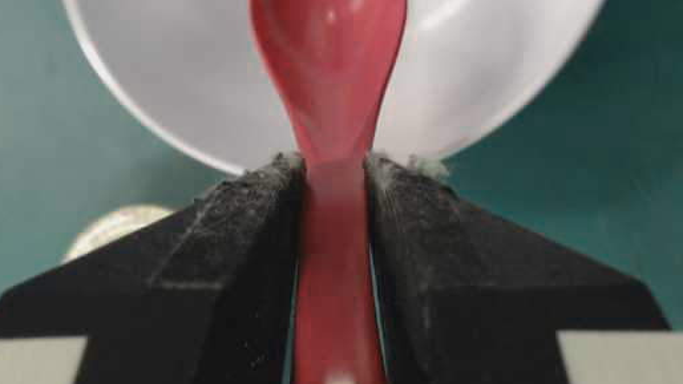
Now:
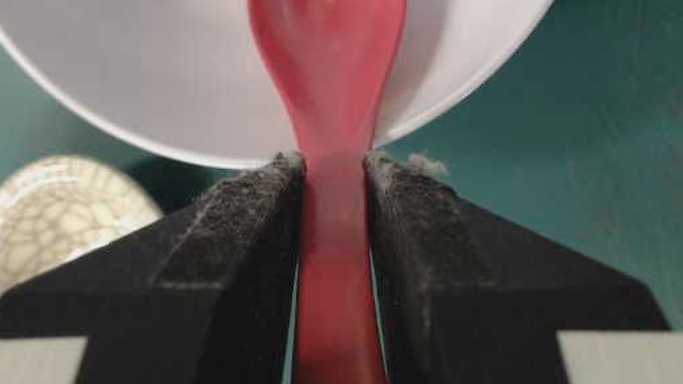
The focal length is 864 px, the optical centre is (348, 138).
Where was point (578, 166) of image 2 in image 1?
[608, 221]
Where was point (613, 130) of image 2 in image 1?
[639, 188]
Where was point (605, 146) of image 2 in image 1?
[632, 203]
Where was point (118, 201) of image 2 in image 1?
hidden
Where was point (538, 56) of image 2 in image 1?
[570, 120]
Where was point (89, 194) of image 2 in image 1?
hidden
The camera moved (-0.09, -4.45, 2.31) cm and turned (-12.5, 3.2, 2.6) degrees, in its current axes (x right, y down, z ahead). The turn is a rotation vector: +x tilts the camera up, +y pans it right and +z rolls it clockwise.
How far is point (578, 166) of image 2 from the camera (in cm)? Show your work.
Match in image 1: (608, 221)
Lens distortion: small
Corrected for the turn = (608, 221) rotated by (12.5, -3.2, -2.6) degrees = (556, 21)
Shift in y = 21 - 166 = -145 px
Pixels from centre = 21 - 138 = -117 px
Depth = (focal length · move down - pixels from centre · move ahead) / shift = (864 · (-4.45) - (-117) · 2.31) / (-145) = (-3844.8 - (-270.27)) / (-145) = -3574.53 / (-145) = 24.7 cm
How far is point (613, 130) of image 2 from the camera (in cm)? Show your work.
Match in image 1: (639, 188)
Lens distortion: small
Corrected for the turn = (639, 188) rotated by (12.5, -3.2, -2.6) degrees = (587, -13)
Shift in y = -13 - 130 = -143 px
Pixels from centre = -13 - 138 = -151 px
Depth = (focal length · move down - pixels from centre · move ahead) / shift = (864 · (-4.45) - (-151) · 2.31) / (-143) = (-3844.8 - (-348.81)) / (-143) = -3495.99 / (-143) = 24.4 cm
